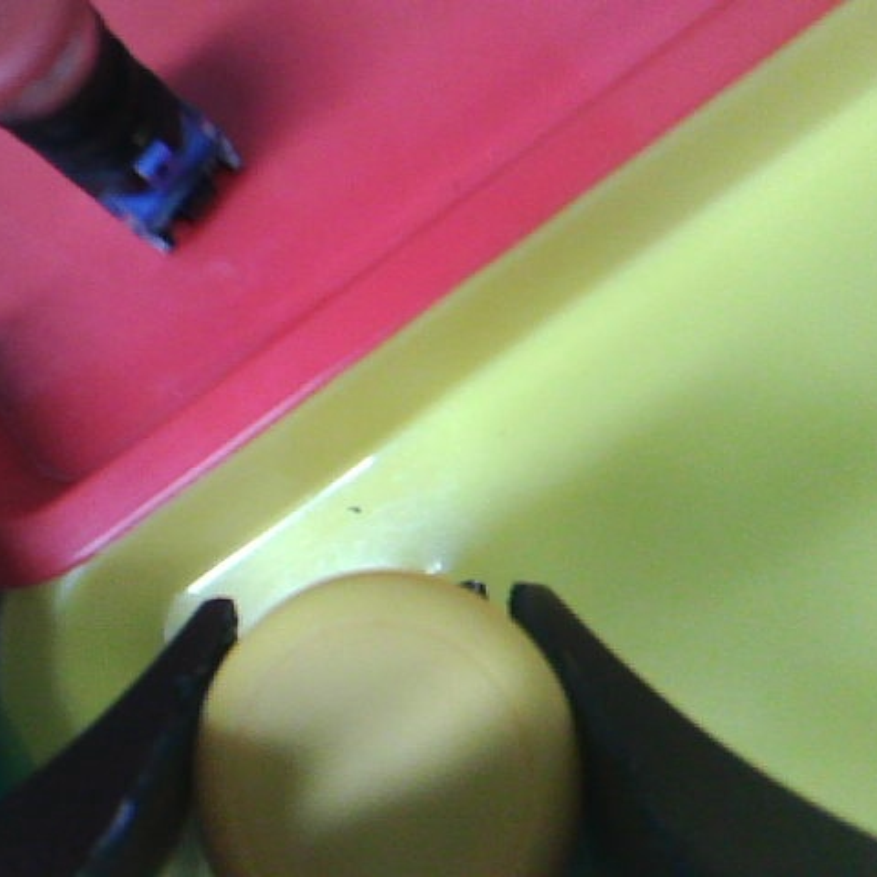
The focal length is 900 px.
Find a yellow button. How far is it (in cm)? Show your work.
Pixel: (386, 735)
Edge pixels: (203, 724), (570, 724)
Size in pixels = 570 - 203 = 367 px
Physical size ~ 3.6 cm
Distance = focal length * physical size / size in pixels = 900 * 3.6 / 367 = 8.8 cm
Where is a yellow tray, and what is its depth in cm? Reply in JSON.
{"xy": [678, 415], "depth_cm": 19.7}
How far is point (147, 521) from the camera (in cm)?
18.4
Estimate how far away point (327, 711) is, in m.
0.087
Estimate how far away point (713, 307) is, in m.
0.199
